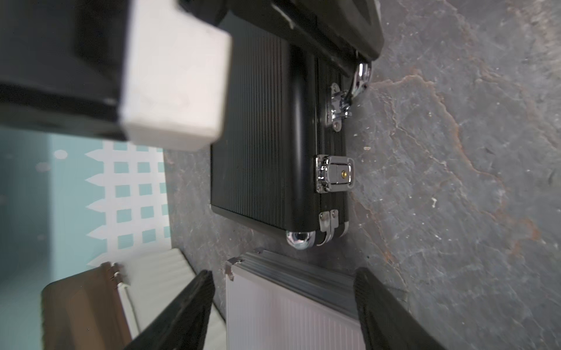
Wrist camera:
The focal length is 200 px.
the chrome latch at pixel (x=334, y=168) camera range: 6 inches
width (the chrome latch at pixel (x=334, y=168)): 1 inch
